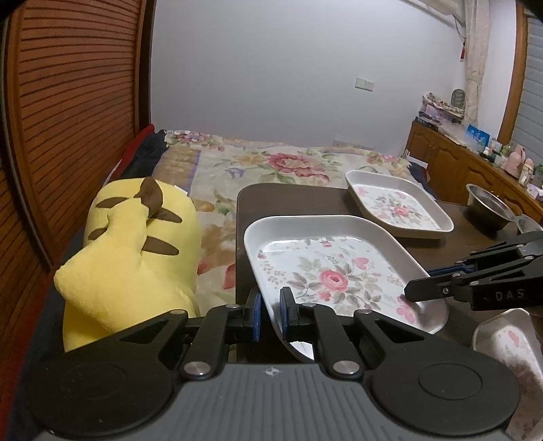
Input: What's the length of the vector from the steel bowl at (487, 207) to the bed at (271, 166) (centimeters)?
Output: 88.1 cm
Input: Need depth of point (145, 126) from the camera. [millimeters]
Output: 974 mm.
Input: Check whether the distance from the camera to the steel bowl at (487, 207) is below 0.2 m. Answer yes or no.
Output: no
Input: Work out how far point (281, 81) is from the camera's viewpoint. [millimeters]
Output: 1758 mm or so.
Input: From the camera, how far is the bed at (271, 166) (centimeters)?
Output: About 107.6 cm.
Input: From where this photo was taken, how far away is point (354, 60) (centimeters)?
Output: Point (354, 60) sits about 166.4 cm away.
